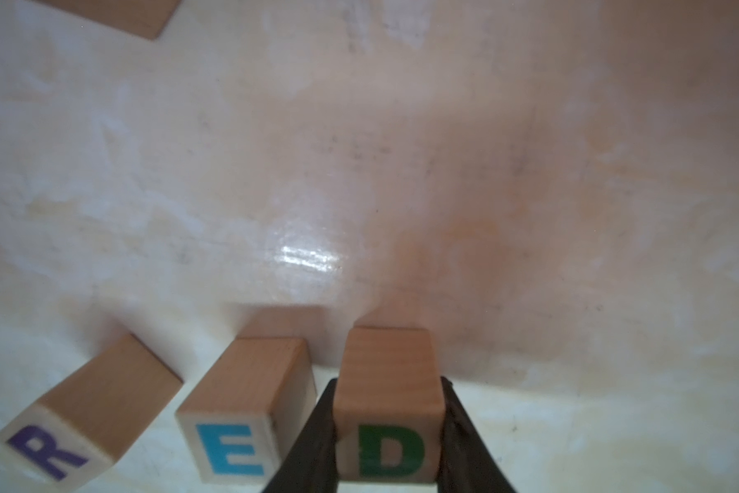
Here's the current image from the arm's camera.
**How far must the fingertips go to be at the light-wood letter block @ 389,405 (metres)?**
Estimated at 0.025 metres.

